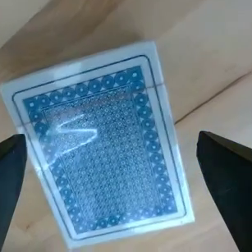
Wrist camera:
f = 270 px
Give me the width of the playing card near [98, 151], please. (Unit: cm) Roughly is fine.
I'd say 7 centimetres.

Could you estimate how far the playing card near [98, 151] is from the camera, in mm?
Roughly 123 millimetres.

